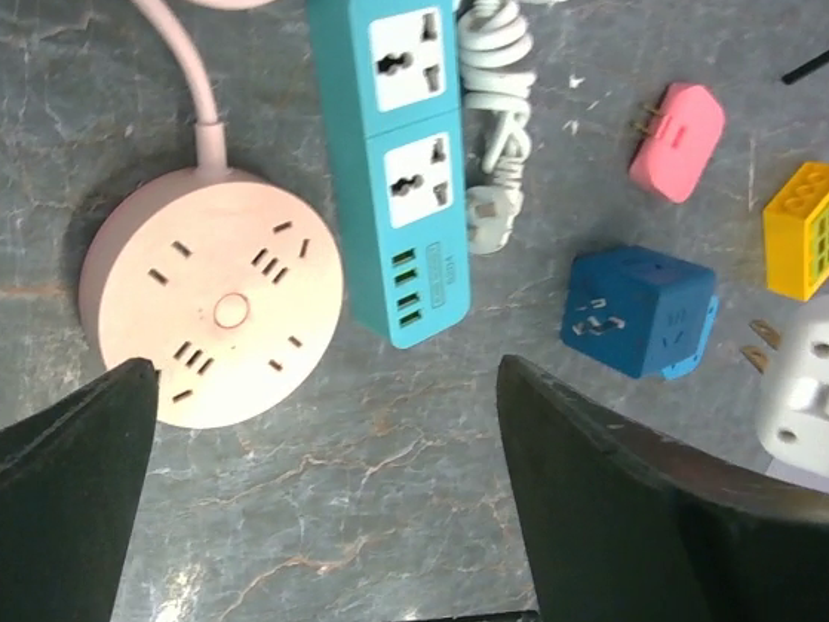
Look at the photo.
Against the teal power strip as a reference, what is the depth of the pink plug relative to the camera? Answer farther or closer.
farther
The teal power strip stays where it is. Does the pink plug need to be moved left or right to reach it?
left
